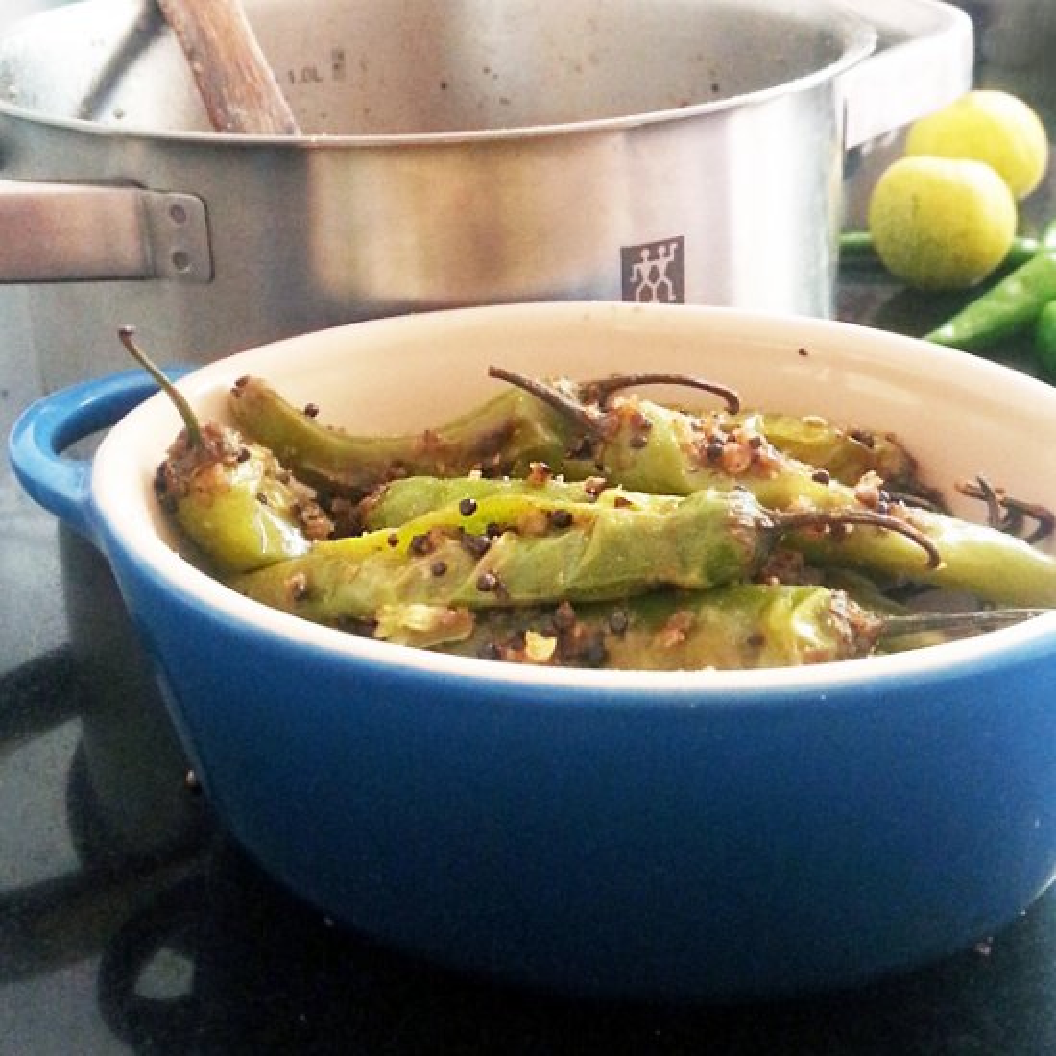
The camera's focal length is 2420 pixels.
Question: Can I get the width of the chili pepper stem at (857,519), in cm?
Answer: 0.2 cm wide.

Question: Before the grasp: does the green lime at (941,221) fit within a 7.5 cm grip aperture? Answer yes or no.
Answer: Yes

Question: What is the distance between the camera and the green chili pepper at (544,553), in cm?
Answer: I'd estimate 37.2 cm.

